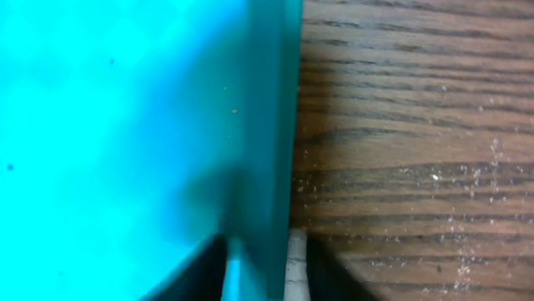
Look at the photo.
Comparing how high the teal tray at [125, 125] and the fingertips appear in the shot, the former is higher.
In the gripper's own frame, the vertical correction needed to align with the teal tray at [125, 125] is 0.04 metres up.
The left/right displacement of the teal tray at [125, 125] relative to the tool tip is 0.05 metres to the left.
